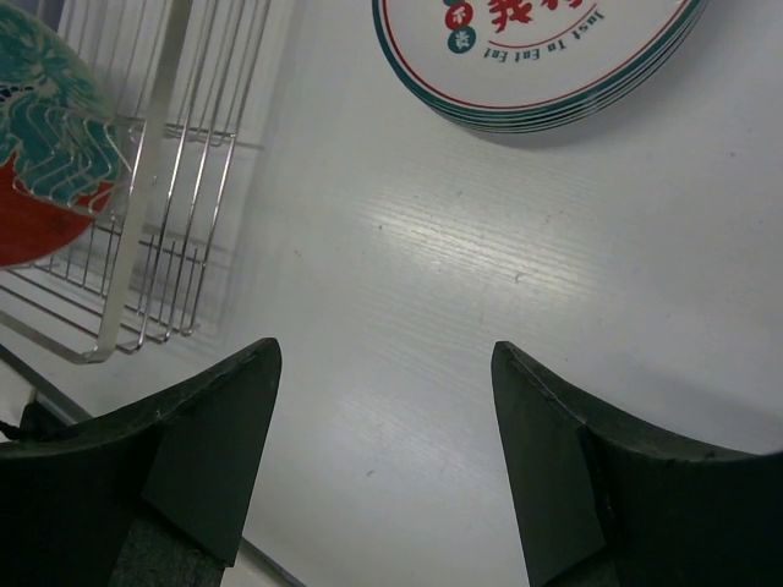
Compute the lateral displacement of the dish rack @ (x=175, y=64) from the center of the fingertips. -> That's 0.142m to the left.
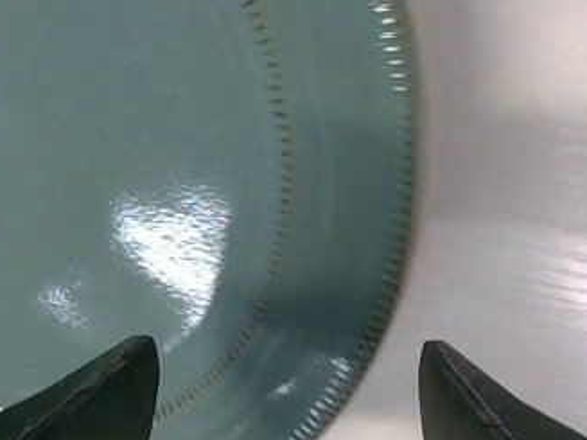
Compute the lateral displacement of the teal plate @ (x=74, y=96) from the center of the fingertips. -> That's 0.052m to the left.
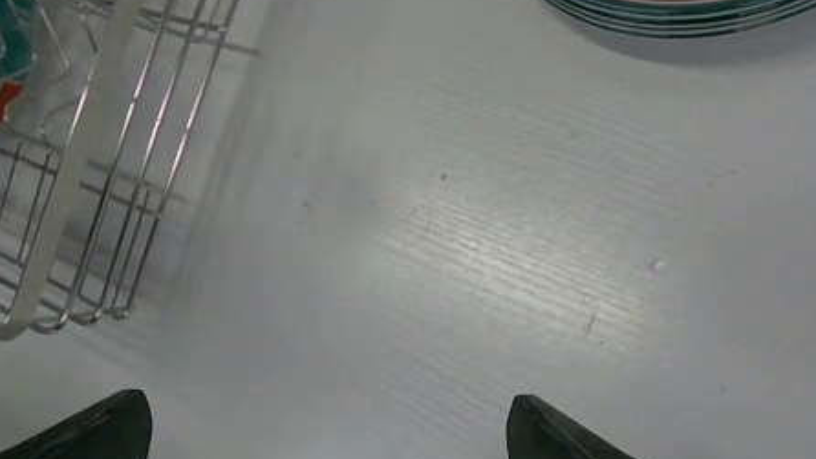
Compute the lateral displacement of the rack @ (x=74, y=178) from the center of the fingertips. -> That's 0.116m to the left.
